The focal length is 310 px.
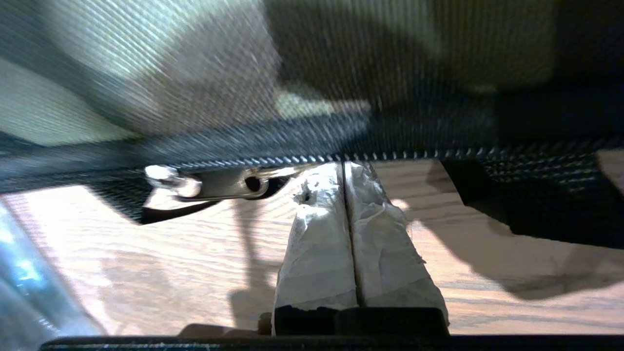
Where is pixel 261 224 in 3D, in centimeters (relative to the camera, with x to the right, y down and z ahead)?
(-4.7, 4.3, 28.3)

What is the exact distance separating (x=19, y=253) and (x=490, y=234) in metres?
0.509

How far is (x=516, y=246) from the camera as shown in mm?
225

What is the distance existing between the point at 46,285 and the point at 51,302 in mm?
26

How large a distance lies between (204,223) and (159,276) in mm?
112

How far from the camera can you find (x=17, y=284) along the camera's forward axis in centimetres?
38.9

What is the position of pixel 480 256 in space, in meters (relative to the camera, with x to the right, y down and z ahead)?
(0.126, 0.060, 0.236)

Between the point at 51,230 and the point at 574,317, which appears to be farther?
the point at 51,230

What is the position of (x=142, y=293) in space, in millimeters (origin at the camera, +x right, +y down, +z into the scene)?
(-207, 142, 381)

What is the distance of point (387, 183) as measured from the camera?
23.1cm

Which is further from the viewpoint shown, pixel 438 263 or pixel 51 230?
pixel 51 230

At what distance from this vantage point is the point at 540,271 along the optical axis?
0.748ft

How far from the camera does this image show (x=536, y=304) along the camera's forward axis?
240 mm

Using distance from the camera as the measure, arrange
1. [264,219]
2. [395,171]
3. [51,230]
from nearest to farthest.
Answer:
[395,171], [264,219], [51,230]

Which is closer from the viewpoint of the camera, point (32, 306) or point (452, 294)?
point (452, 294)

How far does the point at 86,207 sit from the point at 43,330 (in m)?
0.213

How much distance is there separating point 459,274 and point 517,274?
1.57 inches

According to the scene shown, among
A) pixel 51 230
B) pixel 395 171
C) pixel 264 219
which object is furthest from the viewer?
pixel 51 230

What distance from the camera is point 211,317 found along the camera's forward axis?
360mm

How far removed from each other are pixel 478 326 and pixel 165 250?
0.310 m

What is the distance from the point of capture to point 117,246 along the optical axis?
0.356 metres

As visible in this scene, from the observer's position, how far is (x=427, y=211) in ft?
0.765

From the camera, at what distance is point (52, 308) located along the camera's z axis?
1.347 ft
